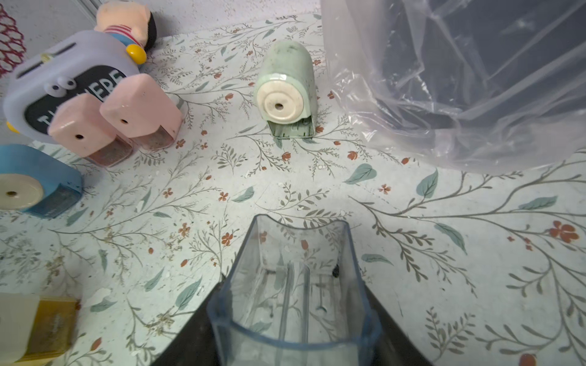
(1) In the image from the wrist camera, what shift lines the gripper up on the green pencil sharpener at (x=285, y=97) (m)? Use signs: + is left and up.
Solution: +0.006, +0.066
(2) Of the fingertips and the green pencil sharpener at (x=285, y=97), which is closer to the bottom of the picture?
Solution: the fingertips
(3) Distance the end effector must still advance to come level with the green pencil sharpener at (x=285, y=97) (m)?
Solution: 0.145
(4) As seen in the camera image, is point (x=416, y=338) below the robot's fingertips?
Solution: yes
